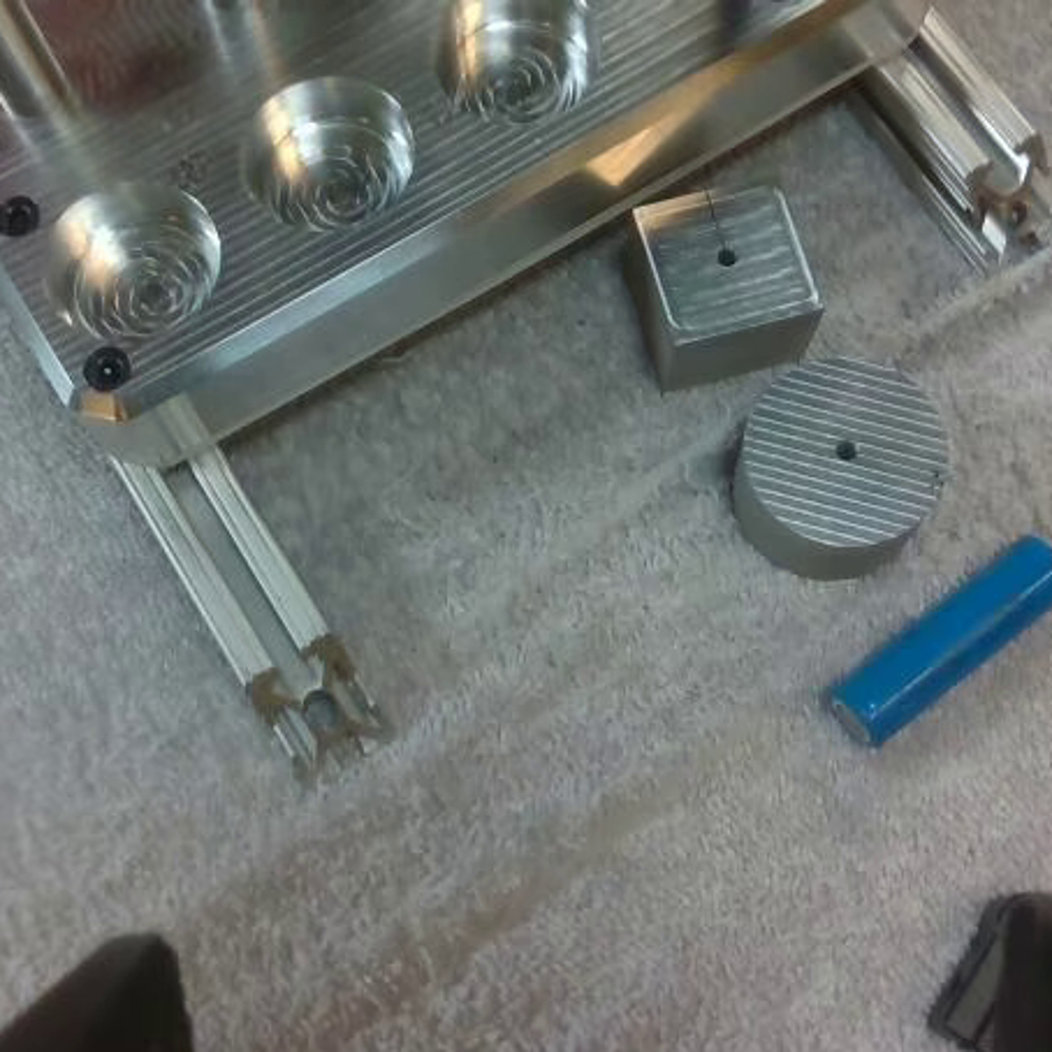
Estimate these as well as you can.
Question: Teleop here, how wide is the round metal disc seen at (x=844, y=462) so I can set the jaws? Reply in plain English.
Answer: The breadth of the round metal disc seen at (x=844, y=462) is about 47 millimeters.

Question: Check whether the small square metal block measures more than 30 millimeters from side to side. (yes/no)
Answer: Yes

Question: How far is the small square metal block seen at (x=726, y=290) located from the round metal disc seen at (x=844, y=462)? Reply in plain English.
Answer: The direct distance between the small square metal block seen at (x=726, y=290) and the round metal disc seen at (x=844, y=462) works out to 53 millimeters.

